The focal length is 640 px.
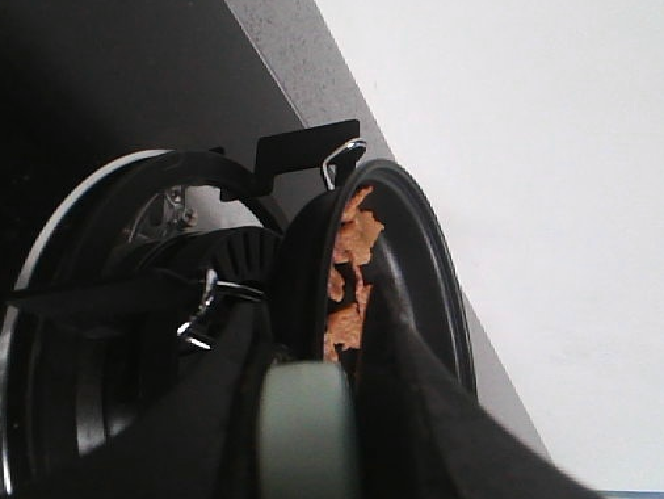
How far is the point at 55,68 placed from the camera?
8.33 inches

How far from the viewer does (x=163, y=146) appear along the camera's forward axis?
0.850 feet

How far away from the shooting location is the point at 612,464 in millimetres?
1046

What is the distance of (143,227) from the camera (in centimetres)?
23.1

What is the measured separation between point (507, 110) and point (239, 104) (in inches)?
9.16

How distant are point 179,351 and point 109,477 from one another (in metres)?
0.130

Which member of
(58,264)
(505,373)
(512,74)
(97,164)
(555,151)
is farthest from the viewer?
(505,373)

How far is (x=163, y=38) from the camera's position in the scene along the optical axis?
10.50 inches

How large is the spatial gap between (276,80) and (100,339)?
0.210 metres

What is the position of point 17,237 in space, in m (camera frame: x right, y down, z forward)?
(-0.093, -0.004, 0.191)

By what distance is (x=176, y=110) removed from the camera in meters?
0.270

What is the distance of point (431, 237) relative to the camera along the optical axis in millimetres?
293

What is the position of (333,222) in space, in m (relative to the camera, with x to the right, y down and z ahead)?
(0.001, -0.008, 0.192)

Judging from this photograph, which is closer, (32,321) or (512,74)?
(32,321)

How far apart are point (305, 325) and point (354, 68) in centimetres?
32.4

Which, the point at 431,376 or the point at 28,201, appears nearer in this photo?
the point at 431,376

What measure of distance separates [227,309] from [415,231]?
4.70 inches

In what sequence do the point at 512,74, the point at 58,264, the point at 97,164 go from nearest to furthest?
the point at 58,264
the point at 97,164
the point at 512,74

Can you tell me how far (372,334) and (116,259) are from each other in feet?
0.392

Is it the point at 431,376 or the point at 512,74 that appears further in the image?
the point at 512,74

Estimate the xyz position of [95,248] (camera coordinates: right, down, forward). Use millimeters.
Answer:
(-73, 0, 198)

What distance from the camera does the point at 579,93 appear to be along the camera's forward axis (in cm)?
44.4

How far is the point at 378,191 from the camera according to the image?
256 mm
